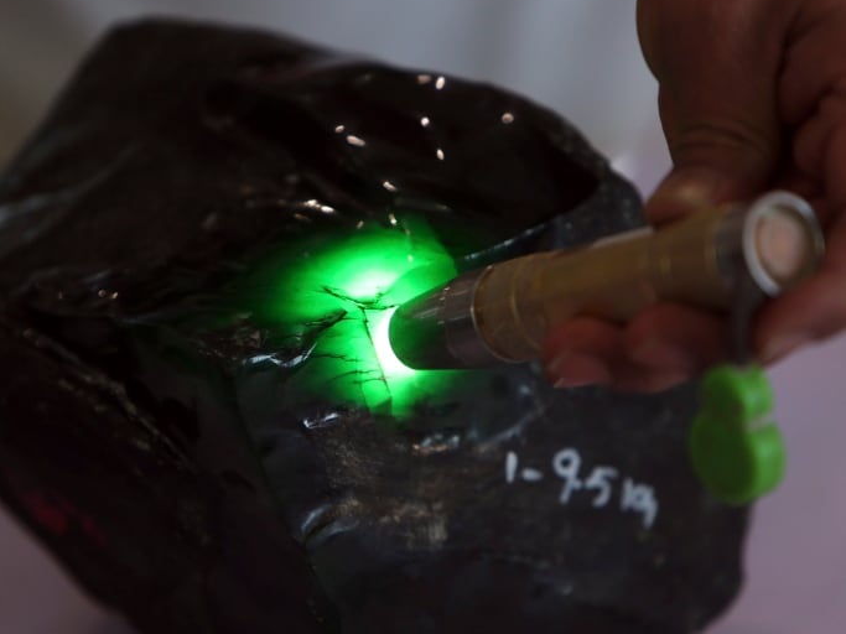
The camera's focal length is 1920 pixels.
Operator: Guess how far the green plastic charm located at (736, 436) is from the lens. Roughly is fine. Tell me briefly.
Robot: Somewhere near 42 centimetres.
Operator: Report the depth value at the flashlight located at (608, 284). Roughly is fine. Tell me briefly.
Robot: The depth is 44 centimetres.
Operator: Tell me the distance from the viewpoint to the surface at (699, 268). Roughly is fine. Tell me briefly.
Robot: Close to 42 centimetres.
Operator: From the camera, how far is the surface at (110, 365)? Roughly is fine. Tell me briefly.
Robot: The depth is 55 centimetres.
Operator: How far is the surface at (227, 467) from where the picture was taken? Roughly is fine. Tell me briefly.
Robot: Looks like 52 centimetres.
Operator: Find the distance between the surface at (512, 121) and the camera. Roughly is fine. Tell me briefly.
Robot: The depth is 58 centimetres.
